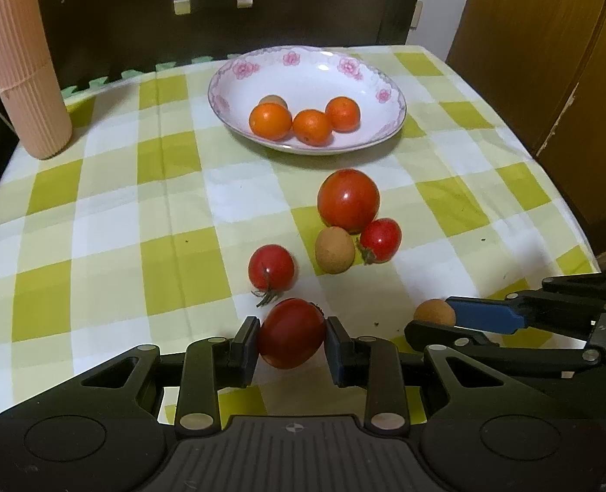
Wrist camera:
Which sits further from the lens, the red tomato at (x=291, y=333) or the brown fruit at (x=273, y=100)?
the brown fruit
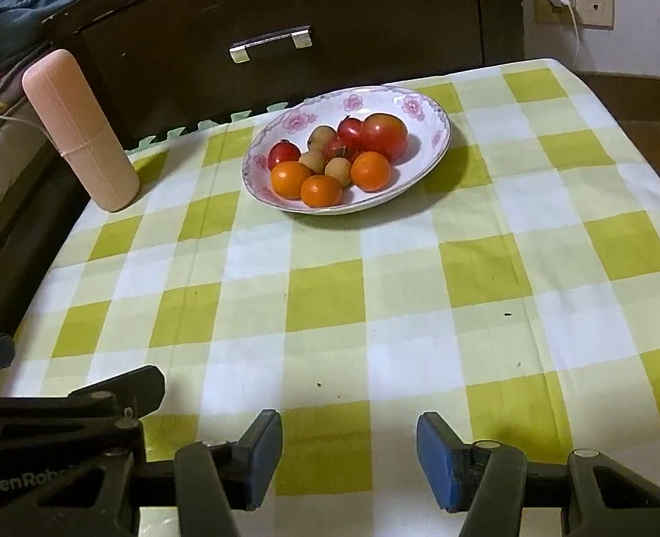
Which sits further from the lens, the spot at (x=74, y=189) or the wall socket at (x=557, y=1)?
the wall socket at (x=557, y=1)
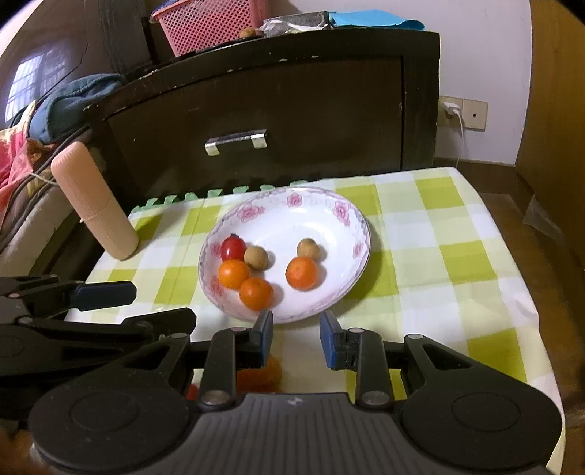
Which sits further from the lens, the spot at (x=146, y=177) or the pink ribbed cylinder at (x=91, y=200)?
the spot at (x=146, y=177)
